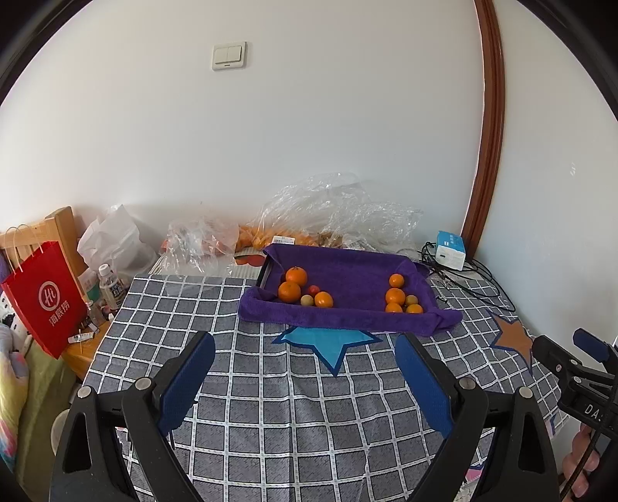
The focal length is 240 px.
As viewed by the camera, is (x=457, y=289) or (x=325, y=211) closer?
(x=457, y=289)

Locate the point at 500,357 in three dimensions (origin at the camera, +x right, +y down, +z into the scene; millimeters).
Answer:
(364, 167, 309)

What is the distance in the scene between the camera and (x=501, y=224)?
1.812 ft

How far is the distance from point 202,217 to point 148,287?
0.215m

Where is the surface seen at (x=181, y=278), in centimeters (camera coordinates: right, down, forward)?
(-25.5, 2.2, 44.1)

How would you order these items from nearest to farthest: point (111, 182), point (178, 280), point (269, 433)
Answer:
point (269, 433)
point (178, 280)
point (111, 182)

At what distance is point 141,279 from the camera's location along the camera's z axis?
419mm

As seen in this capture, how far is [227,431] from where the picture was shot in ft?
0.729

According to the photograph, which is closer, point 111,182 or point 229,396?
point 229,396

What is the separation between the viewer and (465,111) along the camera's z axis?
49.4cm

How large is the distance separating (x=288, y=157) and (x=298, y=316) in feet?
1.376

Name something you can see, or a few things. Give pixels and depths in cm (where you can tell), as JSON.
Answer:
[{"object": "purple towel", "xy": [348, 270], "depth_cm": 52.8}, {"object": "small green fruit", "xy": [411, 299], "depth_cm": 42.2}, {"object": "small red fruit", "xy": [314, 290], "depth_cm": 43.5}, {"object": "red paper bag", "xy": [44, 297]}]

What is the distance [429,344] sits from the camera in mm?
355

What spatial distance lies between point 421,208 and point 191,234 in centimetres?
65.5

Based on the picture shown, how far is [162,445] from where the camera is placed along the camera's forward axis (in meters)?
0.041

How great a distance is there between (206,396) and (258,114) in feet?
2.020

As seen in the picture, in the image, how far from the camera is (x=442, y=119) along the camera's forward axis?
51.9 centimetres

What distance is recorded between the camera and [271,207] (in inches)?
23.25
